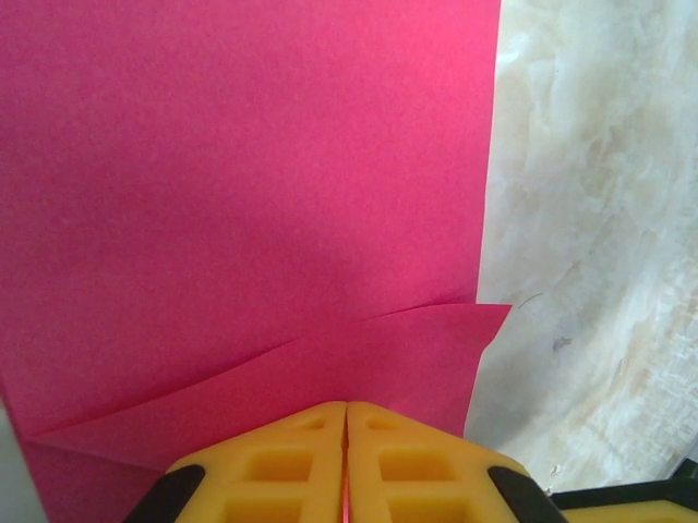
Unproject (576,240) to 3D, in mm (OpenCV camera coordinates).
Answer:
(77, -8, 140)

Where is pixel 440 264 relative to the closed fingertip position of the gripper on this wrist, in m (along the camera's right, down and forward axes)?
(0.022, -0.034, 0.006)

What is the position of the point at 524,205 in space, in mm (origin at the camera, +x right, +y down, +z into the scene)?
(49, -16, 116)

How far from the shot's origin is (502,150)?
0.104 metres

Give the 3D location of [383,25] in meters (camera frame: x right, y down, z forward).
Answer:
(0.007, -0.041, 0.073)

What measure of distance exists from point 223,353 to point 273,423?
18 mm

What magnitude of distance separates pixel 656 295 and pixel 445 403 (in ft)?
0.521

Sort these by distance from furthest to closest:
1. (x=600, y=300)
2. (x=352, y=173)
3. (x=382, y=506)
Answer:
(x=600, y=300) > (x=352, y=173) > (x=382, y=506)

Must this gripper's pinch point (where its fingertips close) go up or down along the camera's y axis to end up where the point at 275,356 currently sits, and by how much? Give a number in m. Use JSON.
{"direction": "up", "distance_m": 0.018}

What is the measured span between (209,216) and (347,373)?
0.147 feet

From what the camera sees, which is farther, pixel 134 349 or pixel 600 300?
pixel 600 300

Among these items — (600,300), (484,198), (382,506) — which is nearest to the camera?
(382,506)

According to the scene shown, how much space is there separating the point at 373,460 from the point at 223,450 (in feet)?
0.079

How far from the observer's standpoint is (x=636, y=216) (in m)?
0.167

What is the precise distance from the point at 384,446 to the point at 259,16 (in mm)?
69

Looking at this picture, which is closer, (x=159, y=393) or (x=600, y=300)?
(x=159, y=393)

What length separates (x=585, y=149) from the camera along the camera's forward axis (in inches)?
5.04

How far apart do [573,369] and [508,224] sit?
0.089 meters

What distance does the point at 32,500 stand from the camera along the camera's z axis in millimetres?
60

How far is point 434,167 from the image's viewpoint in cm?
9.0

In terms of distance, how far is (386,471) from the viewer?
0.234 feet

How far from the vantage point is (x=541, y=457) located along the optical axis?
17.2 centimetres

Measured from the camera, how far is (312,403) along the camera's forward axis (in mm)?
86

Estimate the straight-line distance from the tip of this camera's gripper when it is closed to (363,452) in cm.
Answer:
2.6

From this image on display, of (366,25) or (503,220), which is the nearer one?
(366,25)

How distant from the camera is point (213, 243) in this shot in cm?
6.6

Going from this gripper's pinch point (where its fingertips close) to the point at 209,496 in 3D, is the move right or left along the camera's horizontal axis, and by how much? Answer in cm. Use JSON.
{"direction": "left", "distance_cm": 1.8}
